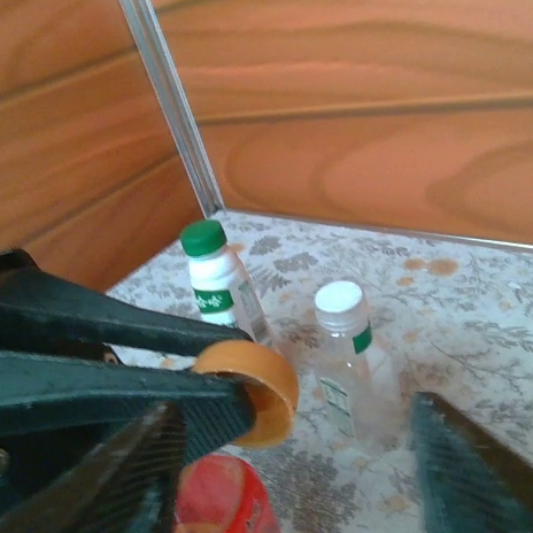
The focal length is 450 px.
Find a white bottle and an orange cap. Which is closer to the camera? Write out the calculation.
White bottle: pixel (215, 288), depth ~ 41.4 cm
Orange cap: pixel (253, 388), depth ~ 11.3 cm
Compare the depths: 11.3 < 41.4
Closer to the camera: orange cap
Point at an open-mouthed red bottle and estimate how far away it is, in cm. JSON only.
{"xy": [219, 504], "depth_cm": 21.3}
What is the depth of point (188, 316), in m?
0.66
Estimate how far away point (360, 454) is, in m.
0.41
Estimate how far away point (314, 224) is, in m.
0.79
